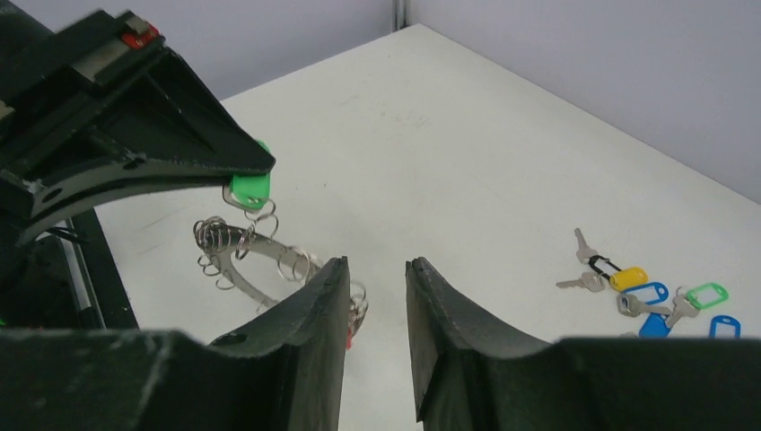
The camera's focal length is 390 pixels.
To get the key at (x=683, y=307) more centred, should the arm rotate the camera a bit left? no
Which would be the incorrect pick if the instruction was 'take the one on the left in this view', the key at (x=683, y=307) or the green tag at (x=249, y=188)? the key
In a depth map from this camera where larger values mean farther, would the key at (x=683, y=307) have a smaller value than the green tag at (x=249, y=188)? no
